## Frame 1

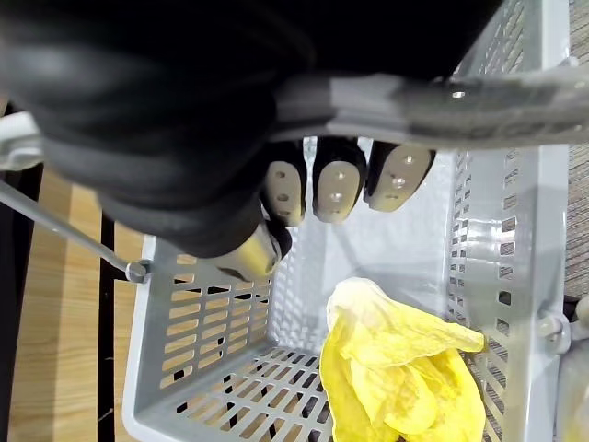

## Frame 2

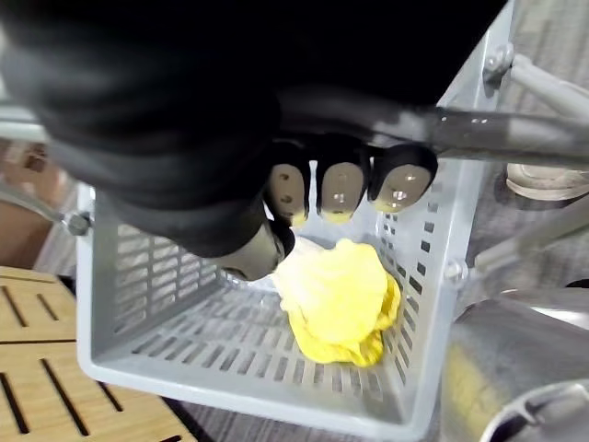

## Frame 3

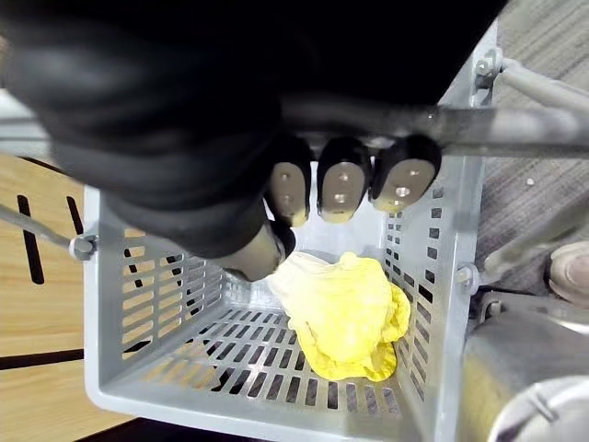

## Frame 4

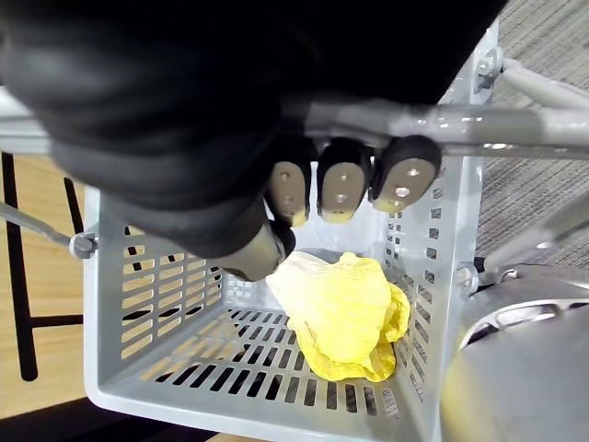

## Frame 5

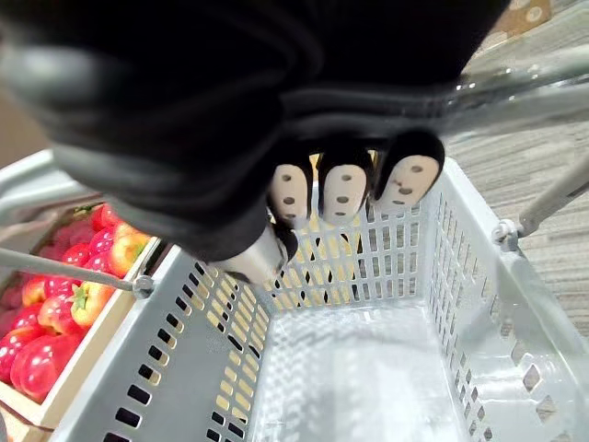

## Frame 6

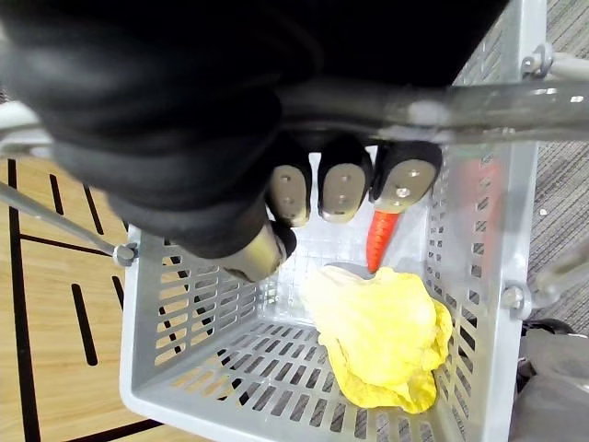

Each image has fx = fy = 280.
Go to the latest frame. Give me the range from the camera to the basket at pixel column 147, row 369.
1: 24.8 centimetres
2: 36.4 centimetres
1

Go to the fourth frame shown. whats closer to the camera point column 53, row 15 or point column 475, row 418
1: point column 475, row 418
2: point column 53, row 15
2

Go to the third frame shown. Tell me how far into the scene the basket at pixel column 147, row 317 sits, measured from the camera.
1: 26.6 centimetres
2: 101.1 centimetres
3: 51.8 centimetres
1

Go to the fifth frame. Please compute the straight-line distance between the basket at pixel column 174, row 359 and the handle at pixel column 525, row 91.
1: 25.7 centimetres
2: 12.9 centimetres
1

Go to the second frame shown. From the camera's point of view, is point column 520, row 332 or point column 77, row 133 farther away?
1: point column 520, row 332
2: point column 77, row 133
1

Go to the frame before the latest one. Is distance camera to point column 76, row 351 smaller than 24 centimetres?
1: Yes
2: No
2

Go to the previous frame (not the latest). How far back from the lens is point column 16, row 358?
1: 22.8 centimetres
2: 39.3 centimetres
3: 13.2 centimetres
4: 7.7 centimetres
2

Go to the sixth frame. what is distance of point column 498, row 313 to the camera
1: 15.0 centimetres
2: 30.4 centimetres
1

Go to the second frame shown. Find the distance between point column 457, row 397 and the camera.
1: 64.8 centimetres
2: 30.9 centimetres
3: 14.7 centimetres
3

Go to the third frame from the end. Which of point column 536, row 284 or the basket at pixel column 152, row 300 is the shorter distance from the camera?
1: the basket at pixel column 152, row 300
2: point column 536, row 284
2

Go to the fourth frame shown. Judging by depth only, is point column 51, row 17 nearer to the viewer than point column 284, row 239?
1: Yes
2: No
1

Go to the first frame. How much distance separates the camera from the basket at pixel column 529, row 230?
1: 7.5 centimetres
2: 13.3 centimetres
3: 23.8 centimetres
2

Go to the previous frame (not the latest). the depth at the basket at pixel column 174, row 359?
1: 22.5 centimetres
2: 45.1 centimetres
1

